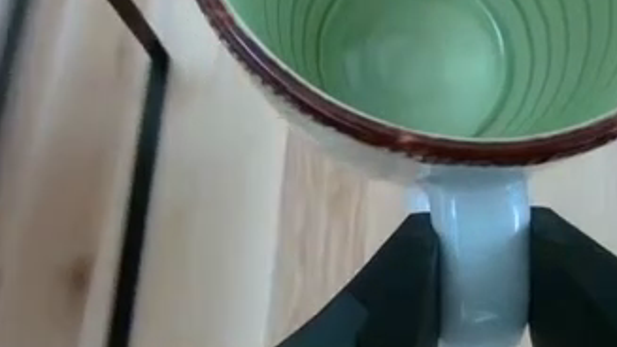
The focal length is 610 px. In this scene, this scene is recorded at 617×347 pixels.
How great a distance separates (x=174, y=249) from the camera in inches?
13.26

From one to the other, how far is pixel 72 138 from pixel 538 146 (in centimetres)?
32.2

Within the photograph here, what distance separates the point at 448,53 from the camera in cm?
14.8

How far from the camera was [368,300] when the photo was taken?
0.238ft

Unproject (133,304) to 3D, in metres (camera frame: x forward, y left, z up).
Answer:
(0.331, 0.085, -0.065)

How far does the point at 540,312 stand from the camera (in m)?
0.09

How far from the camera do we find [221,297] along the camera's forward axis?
1.079 ft

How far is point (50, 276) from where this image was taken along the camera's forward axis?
337 mm

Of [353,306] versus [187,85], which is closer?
[353,306]

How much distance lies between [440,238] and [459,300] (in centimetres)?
1.0

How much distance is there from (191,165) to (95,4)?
0.12 metres

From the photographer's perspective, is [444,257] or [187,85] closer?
[444,257]

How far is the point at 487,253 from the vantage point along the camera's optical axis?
0.09 metres

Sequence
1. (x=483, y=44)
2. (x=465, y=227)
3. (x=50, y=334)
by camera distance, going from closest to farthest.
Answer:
(x=465, y=227) → (x=483, y=44) → (x=50, y=334)

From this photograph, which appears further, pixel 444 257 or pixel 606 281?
pixel 444 257

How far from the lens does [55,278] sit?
33.7 cm

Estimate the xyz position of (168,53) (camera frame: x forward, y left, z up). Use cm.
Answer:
(36.4, 7.7, 6.9)

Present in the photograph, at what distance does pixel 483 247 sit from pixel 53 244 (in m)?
0.29

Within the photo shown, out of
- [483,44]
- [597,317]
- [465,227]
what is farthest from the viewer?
[483,44]

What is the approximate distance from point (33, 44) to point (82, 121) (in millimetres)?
57

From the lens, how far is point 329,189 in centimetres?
34.1

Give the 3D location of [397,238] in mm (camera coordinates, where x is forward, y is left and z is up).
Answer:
(93, -14, -10)

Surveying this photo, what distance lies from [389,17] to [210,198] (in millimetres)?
211
